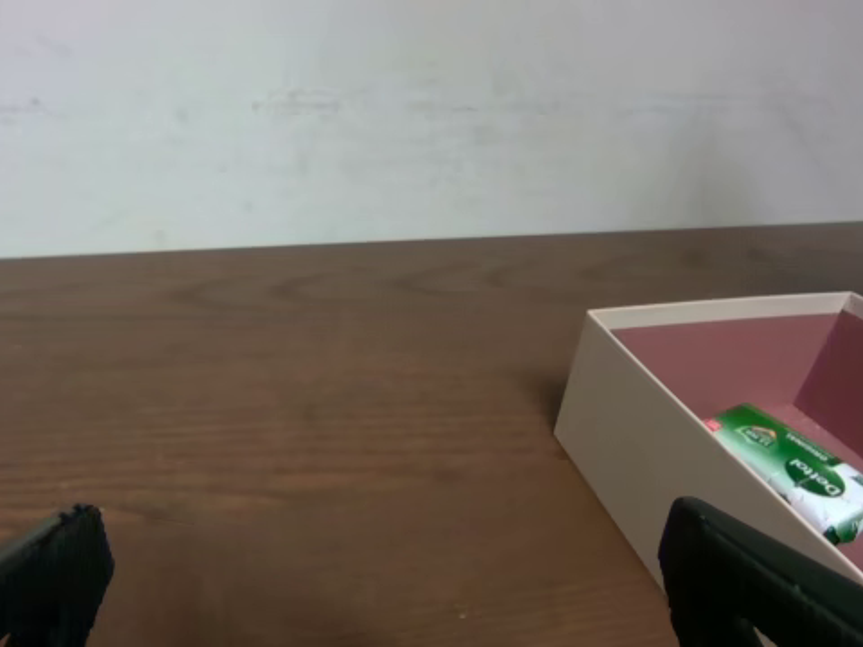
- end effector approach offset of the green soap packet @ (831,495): 15.0 centimetres.
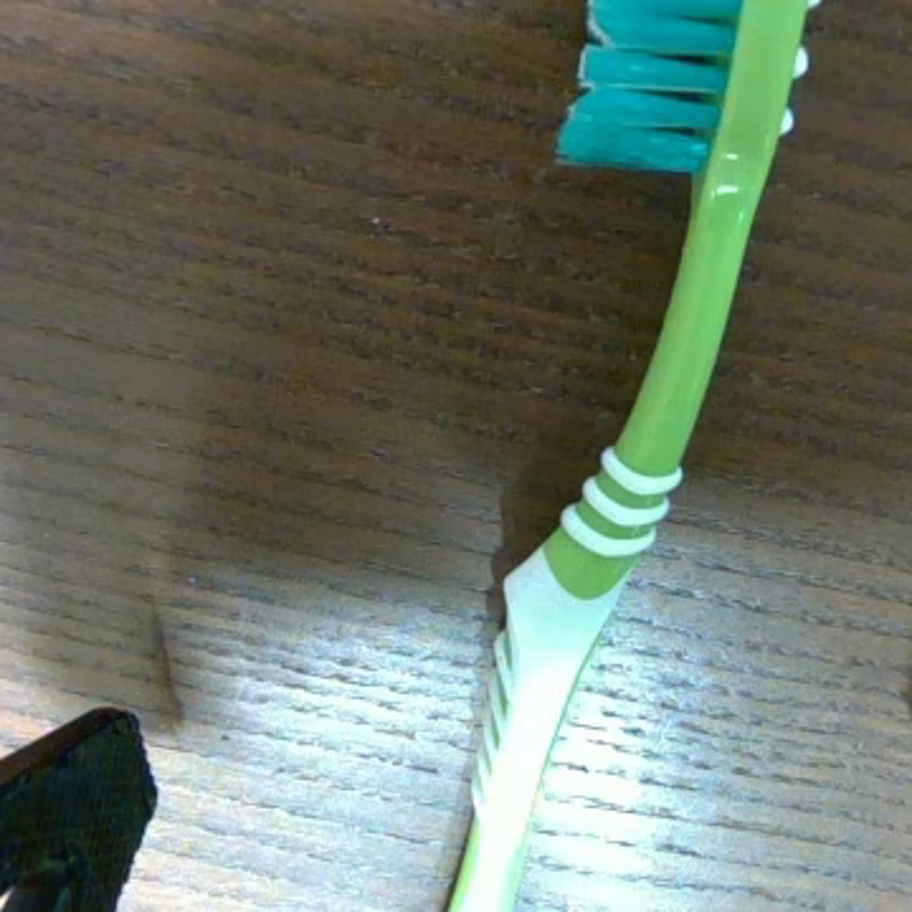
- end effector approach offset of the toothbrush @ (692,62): 0.7 centimetres.
